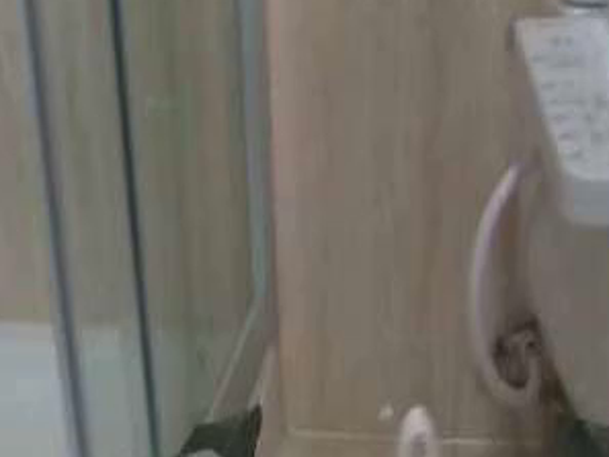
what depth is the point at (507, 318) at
90.6 cm.
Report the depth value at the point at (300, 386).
108.4 cm.
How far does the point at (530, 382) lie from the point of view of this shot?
90.7 cm.
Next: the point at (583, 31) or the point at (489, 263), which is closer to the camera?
The point at (583, 31).
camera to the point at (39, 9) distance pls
50.7 cm.
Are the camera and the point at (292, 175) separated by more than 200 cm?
No.
